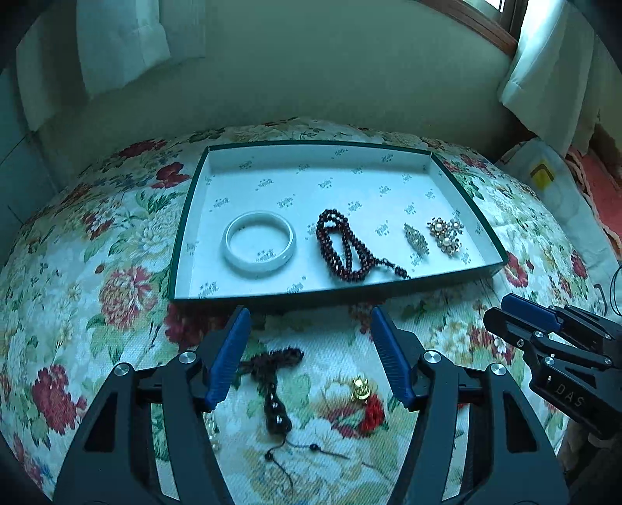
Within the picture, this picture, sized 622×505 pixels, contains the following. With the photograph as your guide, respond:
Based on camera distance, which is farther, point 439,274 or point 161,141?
point 161,141

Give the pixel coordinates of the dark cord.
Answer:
[274,389]

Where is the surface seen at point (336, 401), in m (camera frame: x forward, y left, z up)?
(0.147, -0.018, -0.109)

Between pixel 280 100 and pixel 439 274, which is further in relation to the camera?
pixel 280 100

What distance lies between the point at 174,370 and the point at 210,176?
26.8 cm

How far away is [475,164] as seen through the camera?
1.503 ft

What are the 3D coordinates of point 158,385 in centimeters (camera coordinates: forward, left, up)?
(6.2, 5.4, -4.8)

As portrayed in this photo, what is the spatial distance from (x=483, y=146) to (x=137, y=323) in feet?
3.19

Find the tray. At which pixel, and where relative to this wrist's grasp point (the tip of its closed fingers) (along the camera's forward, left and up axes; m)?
(183, 237), offset (0.058, 0.111, 0.046)

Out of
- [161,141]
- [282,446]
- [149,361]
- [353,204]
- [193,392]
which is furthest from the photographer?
[161,141]

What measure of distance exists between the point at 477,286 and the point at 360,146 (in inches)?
9.27

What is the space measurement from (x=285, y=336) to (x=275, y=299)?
3.5cm

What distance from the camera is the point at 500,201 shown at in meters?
0.34

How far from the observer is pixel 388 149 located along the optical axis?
31.3cm

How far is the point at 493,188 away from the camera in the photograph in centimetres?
36.5

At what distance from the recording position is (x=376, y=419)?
0.435 ft

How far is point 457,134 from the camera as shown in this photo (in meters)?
0.57

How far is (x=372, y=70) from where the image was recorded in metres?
0.42

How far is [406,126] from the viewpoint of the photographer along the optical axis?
544mm
